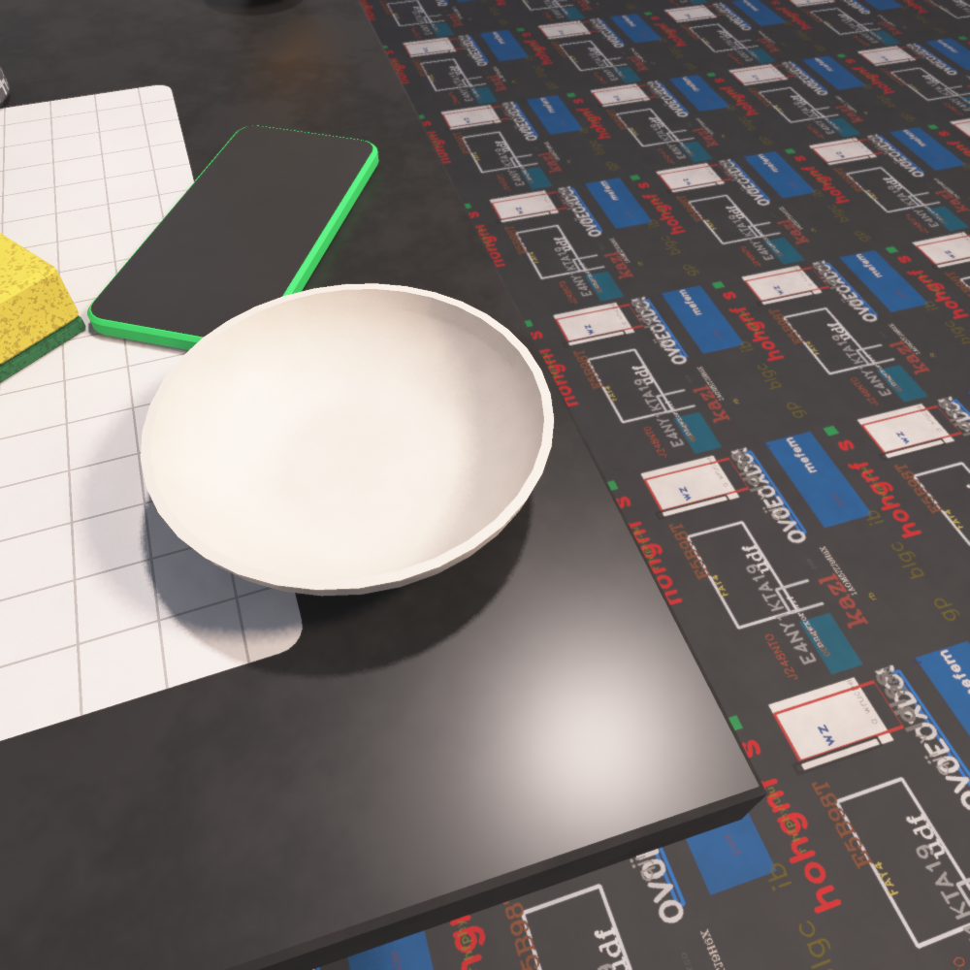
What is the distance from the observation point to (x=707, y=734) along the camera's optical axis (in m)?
0.214

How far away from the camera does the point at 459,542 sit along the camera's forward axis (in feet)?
0.770

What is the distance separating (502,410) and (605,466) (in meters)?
0.977

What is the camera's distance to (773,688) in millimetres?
1004

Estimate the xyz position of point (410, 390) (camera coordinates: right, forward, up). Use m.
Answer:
(-0.027, 0.285, 0.035)

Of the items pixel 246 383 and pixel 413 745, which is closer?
pixel 413 745

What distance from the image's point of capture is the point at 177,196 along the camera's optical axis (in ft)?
1.213

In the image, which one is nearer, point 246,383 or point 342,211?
point 246,383

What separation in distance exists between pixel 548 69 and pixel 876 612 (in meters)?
1.641

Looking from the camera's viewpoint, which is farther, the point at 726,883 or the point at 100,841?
the point at 726,883

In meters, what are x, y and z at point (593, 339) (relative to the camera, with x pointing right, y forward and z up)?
(0.196, 1.407, 0.264)

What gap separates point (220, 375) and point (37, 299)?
0.084m

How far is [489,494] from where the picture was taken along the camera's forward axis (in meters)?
0.250

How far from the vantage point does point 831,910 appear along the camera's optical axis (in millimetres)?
849

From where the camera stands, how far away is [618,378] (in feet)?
4.415

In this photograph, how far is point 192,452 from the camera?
0.252 m

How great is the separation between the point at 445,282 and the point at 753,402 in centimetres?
109.1
